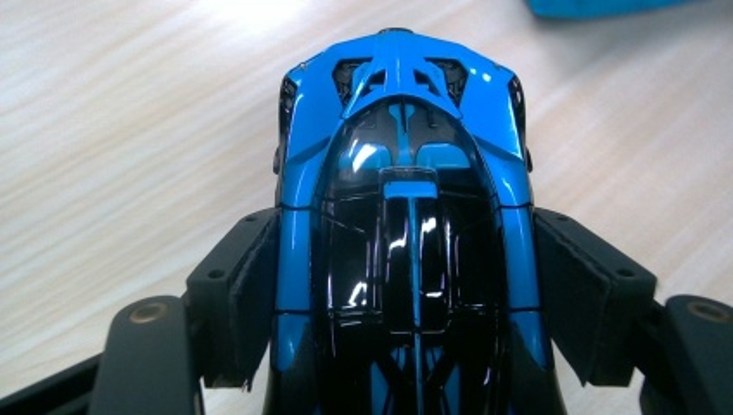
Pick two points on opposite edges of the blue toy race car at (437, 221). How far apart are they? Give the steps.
True size ≈ 5.7 cm
Endpoints: (280, 221), (531, 221)
Apparent size = 531 − 280 = 251 px
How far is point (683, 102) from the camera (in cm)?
16.3
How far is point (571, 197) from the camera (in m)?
0.15
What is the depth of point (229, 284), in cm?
6.4
